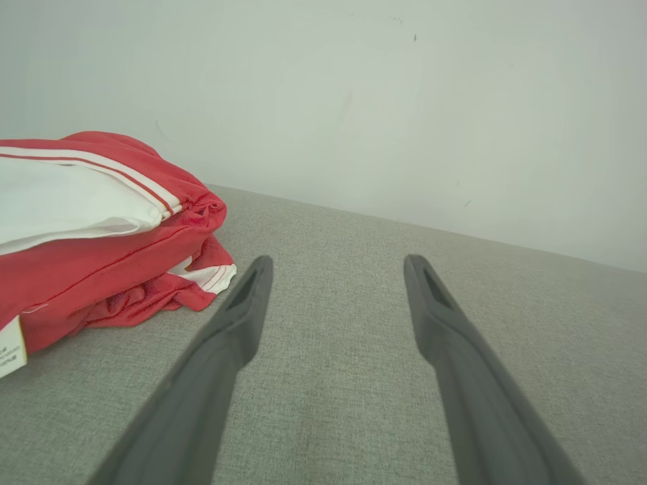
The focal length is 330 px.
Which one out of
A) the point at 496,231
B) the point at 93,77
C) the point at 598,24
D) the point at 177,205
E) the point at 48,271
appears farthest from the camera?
the point at 496,231

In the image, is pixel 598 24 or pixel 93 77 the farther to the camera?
pixel 93 77

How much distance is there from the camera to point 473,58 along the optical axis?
0.513 meters

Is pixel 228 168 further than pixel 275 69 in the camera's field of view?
Yes

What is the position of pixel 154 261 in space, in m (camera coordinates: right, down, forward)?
(-0.120, 0.013, 0.233)

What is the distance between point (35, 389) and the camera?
0.186 meters

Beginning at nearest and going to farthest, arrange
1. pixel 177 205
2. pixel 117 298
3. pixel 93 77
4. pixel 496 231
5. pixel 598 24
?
pixel 117 298 < pixel 177 205 < pixel 598 24 < pixel 93 77 < pixel 496 231

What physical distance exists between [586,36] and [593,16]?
0.027 m

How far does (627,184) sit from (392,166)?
1.490 feet

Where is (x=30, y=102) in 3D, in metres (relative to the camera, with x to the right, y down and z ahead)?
(-0.519, -0.250, 0.578)

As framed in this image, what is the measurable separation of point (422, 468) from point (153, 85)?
64.7 centimetres

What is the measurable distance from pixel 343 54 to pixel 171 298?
0.462 metres

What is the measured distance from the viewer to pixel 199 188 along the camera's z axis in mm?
275

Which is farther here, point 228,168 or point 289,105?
point 228,168

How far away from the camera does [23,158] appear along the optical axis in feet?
0.761

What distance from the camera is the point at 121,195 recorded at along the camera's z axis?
0.231 metres

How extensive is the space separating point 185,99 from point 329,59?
25.1 centimetres

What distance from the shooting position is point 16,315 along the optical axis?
0.612ft

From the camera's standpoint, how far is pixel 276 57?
1.742 ft

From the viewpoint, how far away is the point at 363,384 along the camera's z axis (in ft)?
0.717

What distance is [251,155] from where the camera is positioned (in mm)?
603

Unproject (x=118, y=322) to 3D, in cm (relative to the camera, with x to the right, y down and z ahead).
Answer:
(-14.1, 5.5, 22.3)

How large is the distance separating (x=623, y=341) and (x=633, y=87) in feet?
1.546
